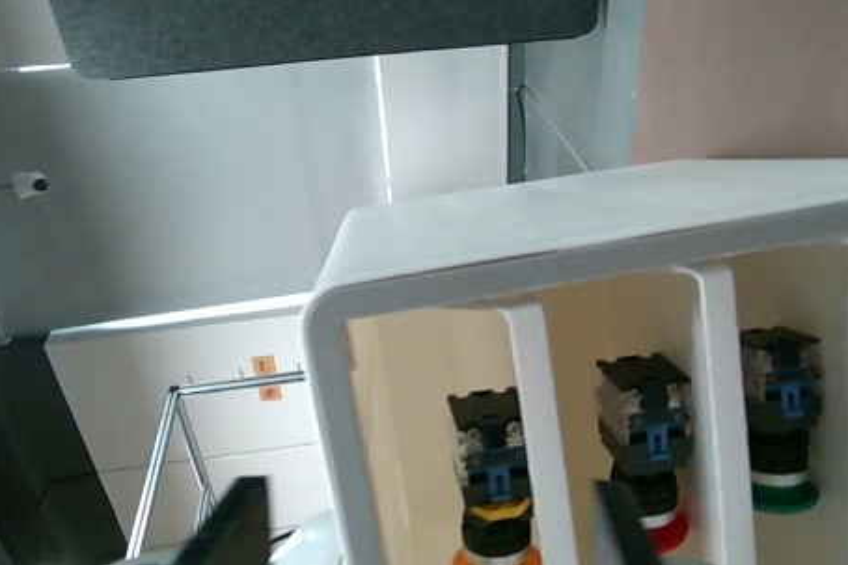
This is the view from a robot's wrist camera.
The gripper must shift which way to line up with the button located at (494,558), left or right? Answer: right
What vertical correction in the tool frame aligns the tool tip with the button located at (494,558)? Measure in m. Answer: down by 0.069
What distance along the pointing axis separates the jaws from the button located at (494,558)? Measure in m. Digits only. Answer: 0.120
